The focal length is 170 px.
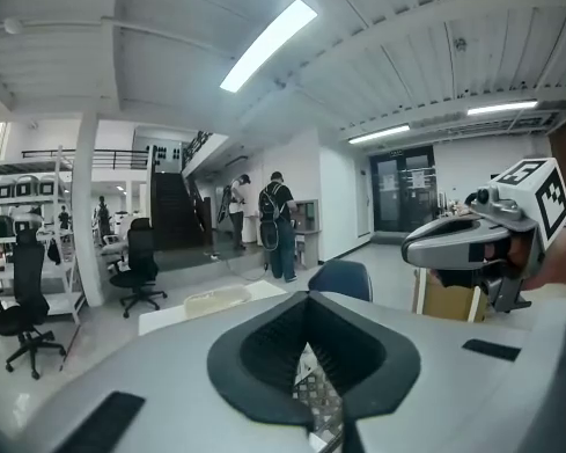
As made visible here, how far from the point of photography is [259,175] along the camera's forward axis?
14.848 ft

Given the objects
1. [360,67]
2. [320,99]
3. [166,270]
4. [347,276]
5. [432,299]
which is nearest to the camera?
[347,276]

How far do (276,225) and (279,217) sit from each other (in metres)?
0.134

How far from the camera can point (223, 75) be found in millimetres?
1731

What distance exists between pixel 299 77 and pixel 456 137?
376.7 cm

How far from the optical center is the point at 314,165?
128.68 inches

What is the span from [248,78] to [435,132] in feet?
13.877

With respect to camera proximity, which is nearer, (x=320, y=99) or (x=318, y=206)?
(x=320, y=99)

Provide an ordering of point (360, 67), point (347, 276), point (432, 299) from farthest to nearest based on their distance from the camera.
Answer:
1. point (360, 67)
2. point (432, 299)
3. point (347, 276)

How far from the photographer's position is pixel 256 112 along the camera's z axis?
8.062 feet

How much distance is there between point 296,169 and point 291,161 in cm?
27.1

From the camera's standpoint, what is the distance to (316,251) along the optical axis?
3.467 meters

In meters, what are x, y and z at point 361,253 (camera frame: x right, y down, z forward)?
(1.845, 0.664, 3.896)

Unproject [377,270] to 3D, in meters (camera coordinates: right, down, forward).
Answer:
(1.643, 0.811, 2.798)

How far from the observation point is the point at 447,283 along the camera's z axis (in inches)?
5.52

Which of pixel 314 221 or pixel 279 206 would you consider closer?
pixel 279 206

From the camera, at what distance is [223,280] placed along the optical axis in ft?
9.716

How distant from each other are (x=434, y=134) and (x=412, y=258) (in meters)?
4.822

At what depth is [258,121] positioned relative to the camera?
2.966 meters

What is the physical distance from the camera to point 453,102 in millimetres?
1658

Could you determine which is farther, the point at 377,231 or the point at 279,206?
the point at 377,231

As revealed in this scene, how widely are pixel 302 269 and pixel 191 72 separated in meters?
3.593

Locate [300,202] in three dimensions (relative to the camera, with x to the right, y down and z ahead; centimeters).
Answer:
(34.5, -48.7, 347.8)
